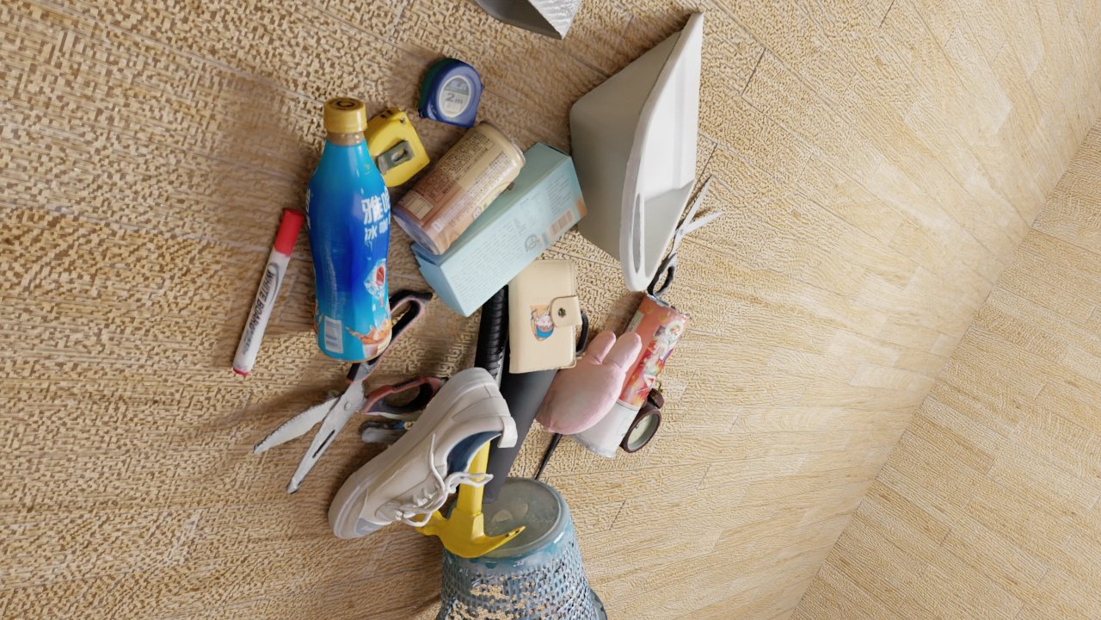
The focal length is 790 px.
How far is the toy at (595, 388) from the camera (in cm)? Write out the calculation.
Opposite edges: (613, 331), (562, 434)
Actual span across the view ≈ 13.8 cm
Apparent span = sqrt((613 - 562)^2 + (434 - 331)^2) = 115 px
Distance from the camera = focal length * actual span / apparent span = 790 * 13.8 / 115 = 94.8 cm
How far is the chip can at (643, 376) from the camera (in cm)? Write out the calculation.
Opposite edges: (669, 305), (590, 450)
Actual span across the view ≈ 21.9 cm
Apparent span = sqrt((669 - 590)^2 + (450 - 305)^2) = 165 px
Distance from the camera = focal length * actual span / apparent span = 790 * 21.9 / 165 = 104.9 cm
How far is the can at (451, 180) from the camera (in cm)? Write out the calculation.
Opposite edges: (509, 138), (411, 238)
Actual span across the view ≈ 12.3 cm
Apparent span = sqrt((509 - 411)^2 + (238 - 138)^2) = 140 px
Distance from the camera = focal length * actual span / apparent span = 790 * 12.3 / 140 = 69.4 cm
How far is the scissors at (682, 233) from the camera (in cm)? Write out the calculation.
Opposite edges: (712, 176), (647, 295)
Actual span across the view ≈ 17.1 cm
Apparent span = sqrt((712 - 647)^2 + (295 - 176)^2) = 136 px
Distance from the camera = focal length * actual span / apparent span = 790 * 17.1 / 136 = 99.3 cm
